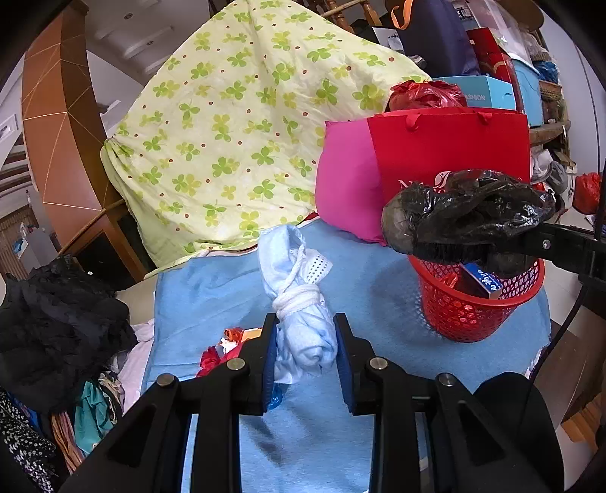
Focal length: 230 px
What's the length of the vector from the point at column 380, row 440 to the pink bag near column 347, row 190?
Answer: 0.603 m
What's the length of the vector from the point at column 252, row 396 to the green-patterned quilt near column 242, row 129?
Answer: 1.101 m
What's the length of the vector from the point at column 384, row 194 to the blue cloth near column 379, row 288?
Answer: 0.205 m
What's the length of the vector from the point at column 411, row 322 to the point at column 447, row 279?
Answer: 0.098 m
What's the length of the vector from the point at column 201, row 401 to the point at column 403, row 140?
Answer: 0.451 m
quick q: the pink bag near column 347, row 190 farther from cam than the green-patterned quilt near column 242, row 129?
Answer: nope
